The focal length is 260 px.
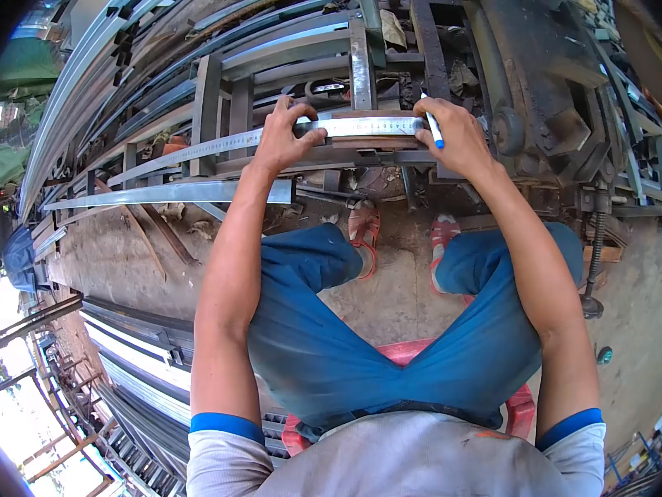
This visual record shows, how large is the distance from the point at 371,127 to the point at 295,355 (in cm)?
37.7

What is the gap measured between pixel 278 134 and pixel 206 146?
220mm

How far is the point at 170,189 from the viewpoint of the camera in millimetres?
689

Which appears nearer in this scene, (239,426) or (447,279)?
(239,426)

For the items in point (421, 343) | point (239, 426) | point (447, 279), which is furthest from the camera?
point (447, 279)

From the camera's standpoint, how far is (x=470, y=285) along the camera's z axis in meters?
0.51

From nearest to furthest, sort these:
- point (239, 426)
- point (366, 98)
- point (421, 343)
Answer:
point (239, 426) < point (366, 98) < point (421, 343)

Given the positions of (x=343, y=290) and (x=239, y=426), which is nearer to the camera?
(x=239, y=426)

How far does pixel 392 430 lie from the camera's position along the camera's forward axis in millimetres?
239

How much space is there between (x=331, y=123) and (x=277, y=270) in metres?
0.26

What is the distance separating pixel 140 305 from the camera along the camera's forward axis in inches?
48.83

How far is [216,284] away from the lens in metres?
0.30

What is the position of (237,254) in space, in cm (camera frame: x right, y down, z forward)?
(-12.3, 0.7, 32.0)

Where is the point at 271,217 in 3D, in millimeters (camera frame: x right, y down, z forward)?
(-205, -108, 862)

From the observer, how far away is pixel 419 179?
71.1 centimetres

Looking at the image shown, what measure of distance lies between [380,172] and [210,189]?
20.07 inches

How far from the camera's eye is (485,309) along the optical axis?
32.4 cm

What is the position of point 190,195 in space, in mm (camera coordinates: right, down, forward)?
(-431, -161, 683)

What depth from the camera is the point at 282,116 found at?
0.35 metres

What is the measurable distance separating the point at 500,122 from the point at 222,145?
21.11 inches

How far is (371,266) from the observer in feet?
2.42

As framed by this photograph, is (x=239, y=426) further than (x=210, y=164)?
No

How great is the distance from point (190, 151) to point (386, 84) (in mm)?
605
